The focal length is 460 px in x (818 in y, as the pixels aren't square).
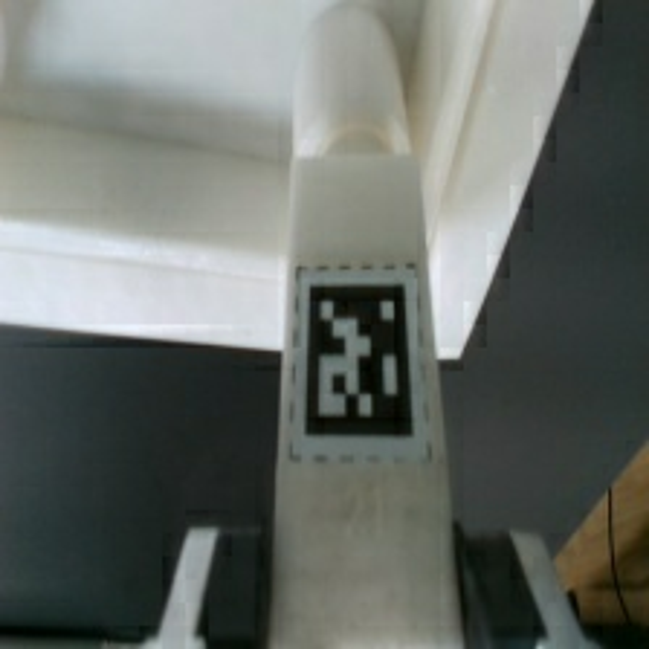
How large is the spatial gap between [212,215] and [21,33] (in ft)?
0.20

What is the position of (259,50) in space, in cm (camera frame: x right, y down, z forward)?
(-2.1, -4.5, 13.6)

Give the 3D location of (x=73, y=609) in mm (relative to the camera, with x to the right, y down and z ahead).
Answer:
(-191, 122, 344)

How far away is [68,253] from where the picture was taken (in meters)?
0.14

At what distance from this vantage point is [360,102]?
116 millimetres

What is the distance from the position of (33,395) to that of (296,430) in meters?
0.20

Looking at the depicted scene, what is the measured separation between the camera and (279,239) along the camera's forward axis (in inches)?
5.58

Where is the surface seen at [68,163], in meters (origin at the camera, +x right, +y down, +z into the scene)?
(-0.079, -0.027, 0.139)

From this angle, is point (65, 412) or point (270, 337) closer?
point (270, 337)

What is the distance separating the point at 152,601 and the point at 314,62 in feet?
0.97

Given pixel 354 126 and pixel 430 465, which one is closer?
pixel 430 465

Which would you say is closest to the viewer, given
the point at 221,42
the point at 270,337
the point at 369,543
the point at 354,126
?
the point at 369,543

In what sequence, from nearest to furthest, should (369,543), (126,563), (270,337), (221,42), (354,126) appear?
(369,543) < (354,126) < (221,42) < (270,337) < (126,563)

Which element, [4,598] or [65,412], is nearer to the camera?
[65,412]

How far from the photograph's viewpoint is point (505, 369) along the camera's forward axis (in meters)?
0.22

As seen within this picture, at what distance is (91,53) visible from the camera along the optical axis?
0.14m

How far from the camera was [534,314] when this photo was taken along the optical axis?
0.20 m

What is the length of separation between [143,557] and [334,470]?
0.27 metres

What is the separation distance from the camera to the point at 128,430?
0.23 meters

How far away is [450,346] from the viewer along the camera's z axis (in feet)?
0.53

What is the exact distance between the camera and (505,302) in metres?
0.20

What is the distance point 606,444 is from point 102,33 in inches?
10.51

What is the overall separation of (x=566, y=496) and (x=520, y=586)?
0.25 meters
